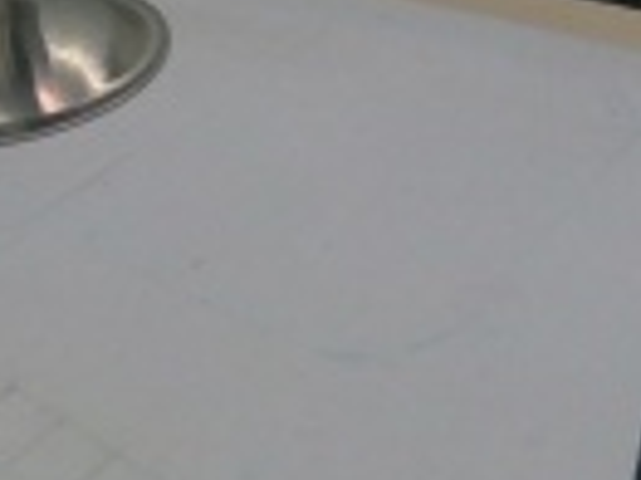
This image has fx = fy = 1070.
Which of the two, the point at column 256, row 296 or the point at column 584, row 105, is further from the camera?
The point at column 584, row 105.
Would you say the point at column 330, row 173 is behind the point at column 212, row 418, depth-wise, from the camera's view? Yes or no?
Yes.
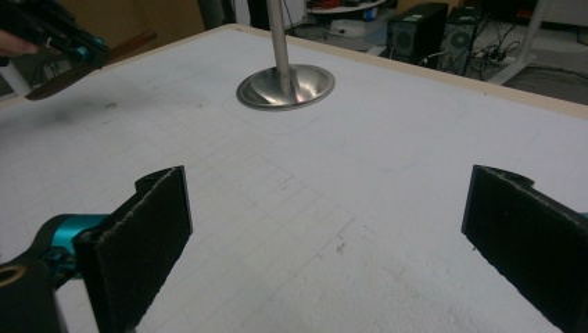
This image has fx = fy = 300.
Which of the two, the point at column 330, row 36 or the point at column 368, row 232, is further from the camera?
The point at column 330, row 36.
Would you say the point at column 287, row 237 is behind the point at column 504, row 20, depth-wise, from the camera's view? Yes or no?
No.
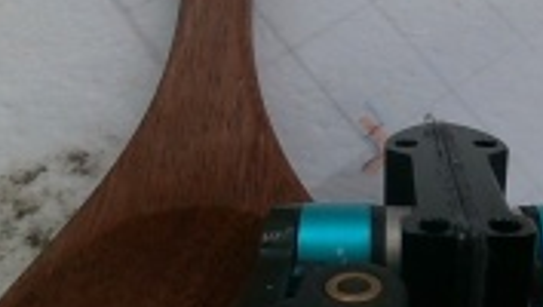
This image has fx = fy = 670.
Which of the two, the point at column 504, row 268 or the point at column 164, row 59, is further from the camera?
The point at column 164, row 59.
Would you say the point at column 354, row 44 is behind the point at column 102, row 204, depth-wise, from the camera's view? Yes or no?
Yes.
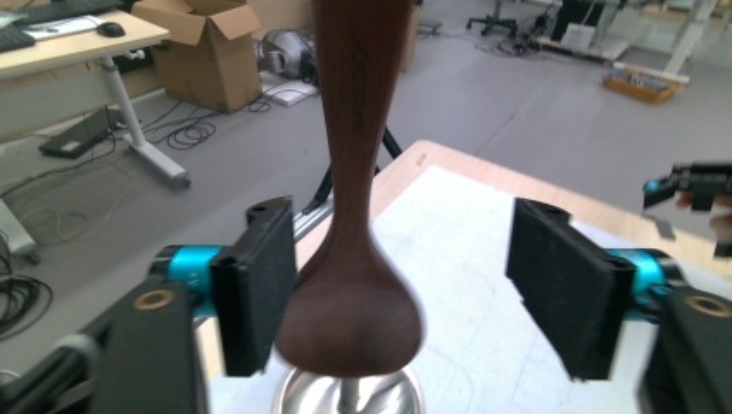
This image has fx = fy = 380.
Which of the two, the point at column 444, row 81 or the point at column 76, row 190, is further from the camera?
The point at column 444, row 81.
